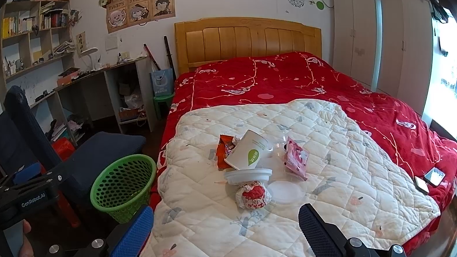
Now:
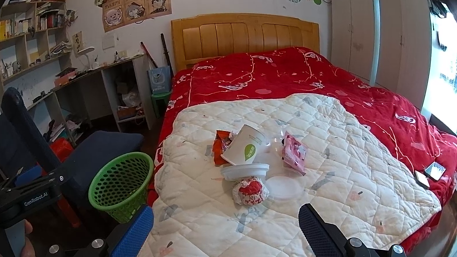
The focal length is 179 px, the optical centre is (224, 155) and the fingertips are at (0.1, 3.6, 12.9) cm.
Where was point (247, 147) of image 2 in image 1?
[250, 152]
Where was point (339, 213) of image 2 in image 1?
[339, 217]
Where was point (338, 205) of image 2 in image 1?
[338, 210]
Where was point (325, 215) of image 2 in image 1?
[325, 218]
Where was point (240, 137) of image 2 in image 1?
[243, 142]
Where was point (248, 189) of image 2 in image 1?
[251, 194]
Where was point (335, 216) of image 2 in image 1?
[335, 220]
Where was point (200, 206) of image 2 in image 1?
[202, 209]
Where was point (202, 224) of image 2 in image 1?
[204, 226]
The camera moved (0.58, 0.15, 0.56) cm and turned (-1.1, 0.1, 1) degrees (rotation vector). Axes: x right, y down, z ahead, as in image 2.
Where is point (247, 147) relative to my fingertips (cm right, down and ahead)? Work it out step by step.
Match in image 1: (250, 152)
Lens distortion: small
Corrected for the turn = (250, 152) rotated by (1.1, -0.1, -1) degrees = (250, 148)
Disparity in x = 250 - 247 = 3 px, too small to triangulate
Depth ≈ 34.7 cm
Right of the camera = (x - centre x) × depth / focal length = (247 - 224) × 34.7 / 179 = 4.5 cm
Down from the camera = (y - centre y) × depth / focal length = (147 - 155) × 34.7 / 179 = -1.6 cm
Offset = (right, down, depth) - fingertips = (4.5, -1.6, 34.7) - (0.1, 3.6, 12.9) = (4.4, -5.2, 21.8) cm
Is that point where the fingertips would close? no
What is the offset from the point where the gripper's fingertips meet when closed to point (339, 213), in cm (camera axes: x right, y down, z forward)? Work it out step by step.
Match in image 1: (339, 217)
Lens distortion: too large to triangulate
Depth ≈ 26.4 cm
Right of the camera ≈ 20.9 cm
Down from the camera ≈ 10.4 cm
Offset = (right, down, depth) - fingertips = (20.9, 10.4, 26.4) - (0.1, 3.6, 12.9) = (20.8, 6.8, 13.5) cm
Is that point where the fingertips would close? no
